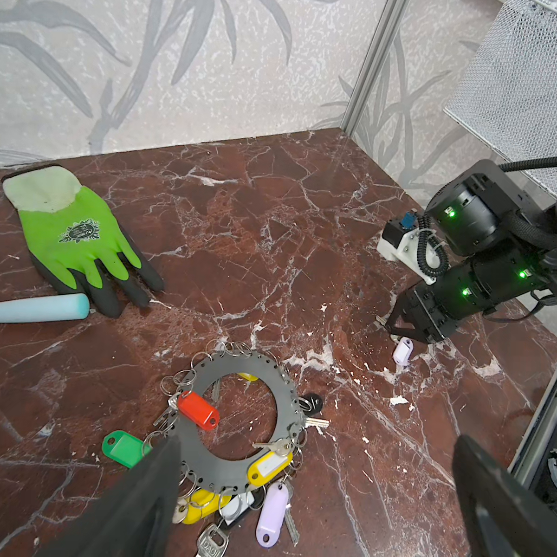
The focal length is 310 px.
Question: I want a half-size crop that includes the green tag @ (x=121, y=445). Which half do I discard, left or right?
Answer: right

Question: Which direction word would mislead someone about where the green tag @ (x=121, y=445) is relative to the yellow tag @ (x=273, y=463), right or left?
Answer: right

